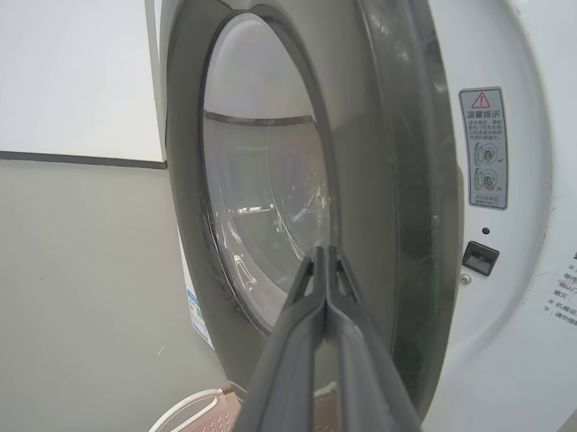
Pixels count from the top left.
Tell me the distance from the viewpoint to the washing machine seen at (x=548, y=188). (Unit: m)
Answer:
Estimated at 0.186 metres.
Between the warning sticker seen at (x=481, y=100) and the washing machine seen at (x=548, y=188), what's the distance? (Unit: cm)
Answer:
Close to 7.1 centimetres.
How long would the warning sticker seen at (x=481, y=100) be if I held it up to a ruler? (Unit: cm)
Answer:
I'd guess 8.2 centimetres.
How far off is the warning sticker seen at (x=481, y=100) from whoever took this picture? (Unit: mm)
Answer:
The camera is 205 millimetres from the warning sticker seen at (x=481, y=100).
